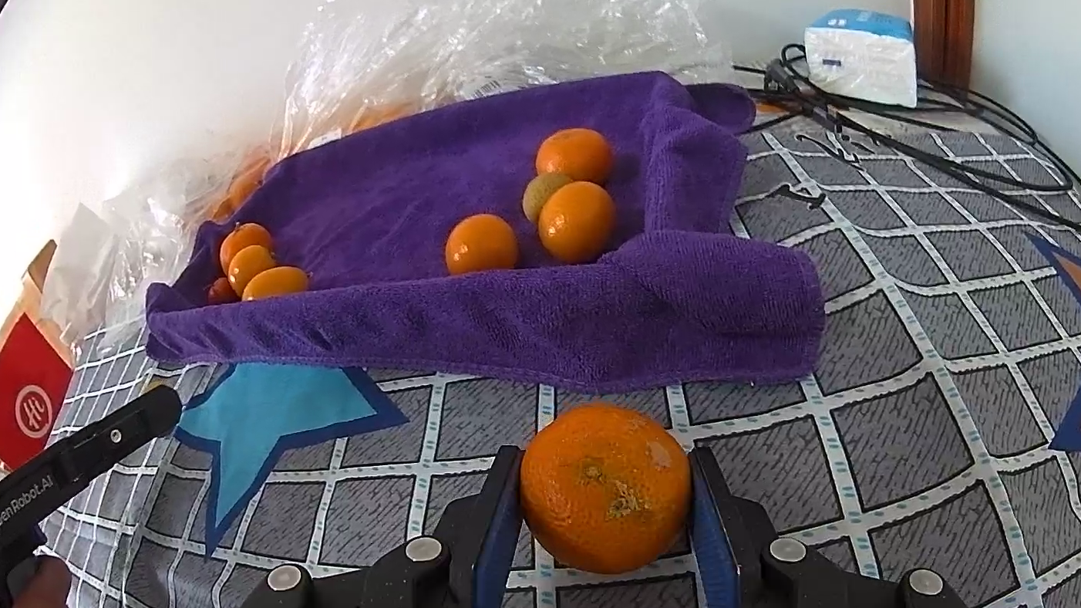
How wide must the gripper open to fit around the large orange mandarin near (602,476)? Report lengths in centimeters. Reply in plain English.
About 4 centimetres, judging by the image.
